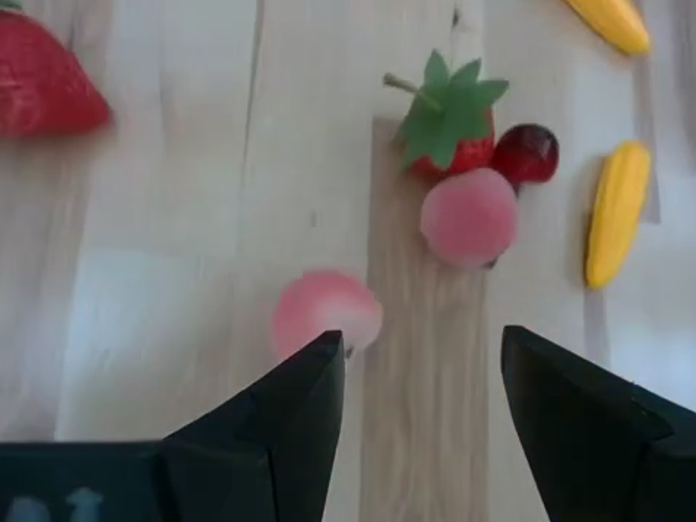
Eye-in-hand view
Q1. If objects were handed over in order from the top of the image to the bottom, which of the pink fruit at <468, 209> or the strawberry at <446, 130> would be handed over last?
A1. the pink fruit

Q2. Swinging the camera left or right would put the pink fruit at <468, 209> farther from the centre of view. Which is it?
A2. left

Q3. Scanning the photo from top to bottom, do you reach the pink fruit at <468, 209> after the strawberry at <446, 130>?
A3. yes

